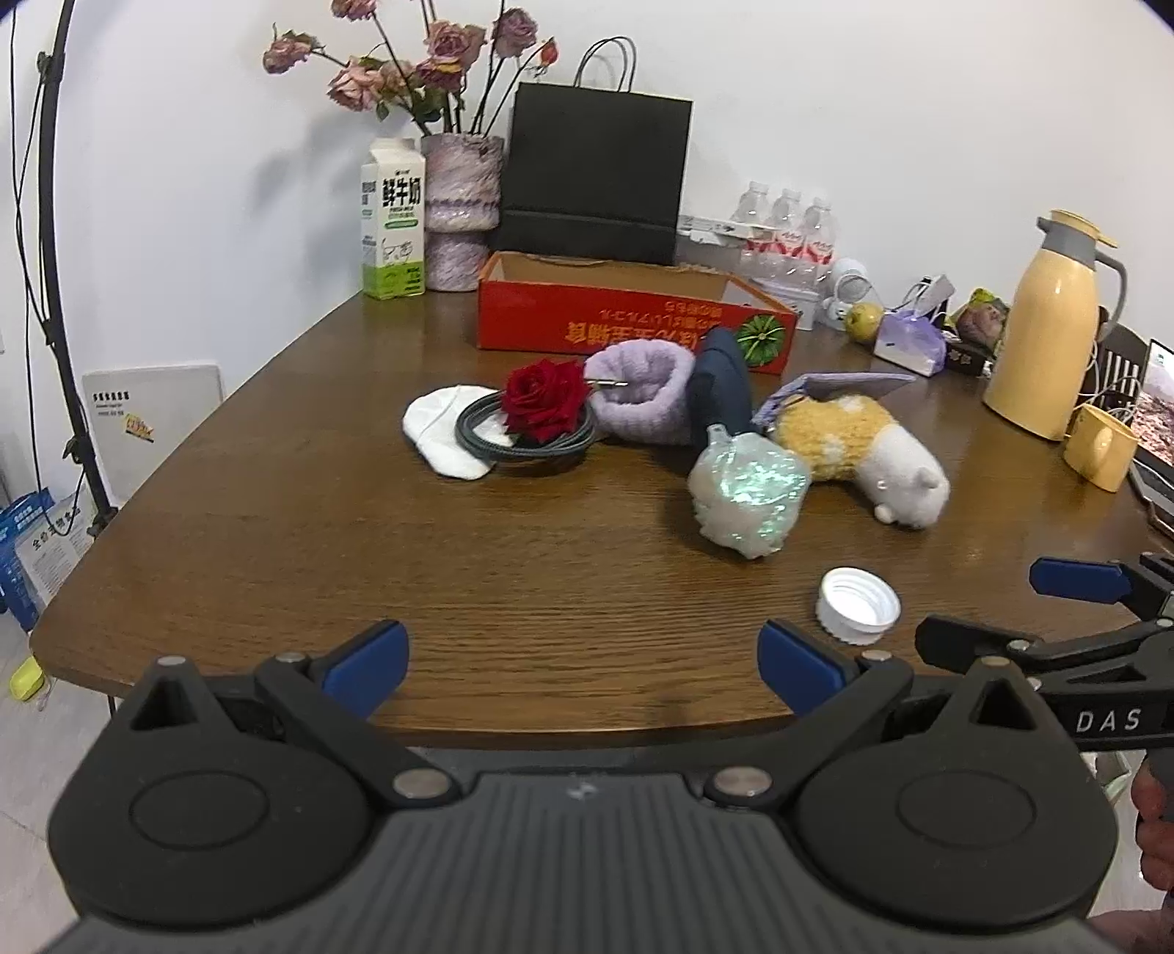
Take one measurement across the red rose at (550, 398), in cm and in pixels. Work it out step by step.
Real size ≈ 5.7 cm
Edges: (505, 414), (591, 385)
Size in the image = √((591 − 505)² + (414 − 385)²) = 91 px
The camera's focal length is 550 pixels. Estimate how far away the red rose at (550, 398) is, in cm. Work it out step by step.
Distance = focal length × real size ÷ size in the image = 550 × 5.7 ÷ 91 = 34.5 cm
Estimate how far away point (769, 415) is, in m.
0.34
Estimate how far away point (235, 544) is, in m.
0.24
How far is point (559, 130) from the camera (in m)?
0.66
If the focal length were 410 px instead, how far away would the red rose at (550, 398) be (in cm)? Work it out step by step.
Distance = focal length × real size ÷ size in the image = 410 × 5.7 ÷ 91 = 25.7 cm
